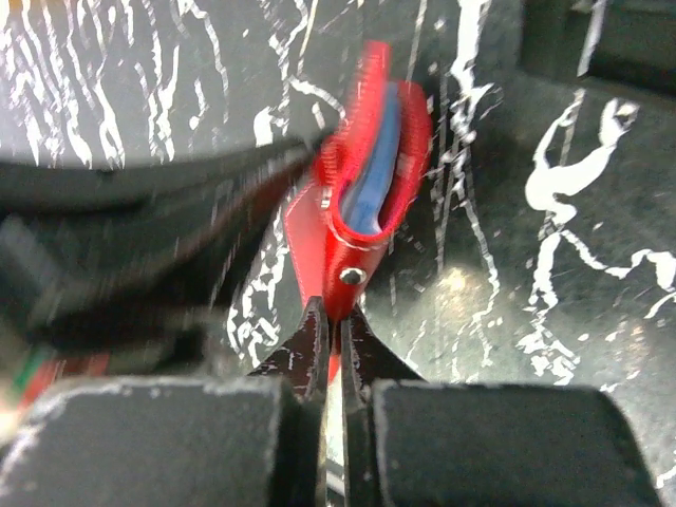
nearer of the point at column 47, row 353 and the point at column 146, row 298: The point at column 47, row 353.
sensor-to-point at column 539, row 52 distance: 12.3 cm.
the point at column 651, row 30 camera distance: 10.7 cm.
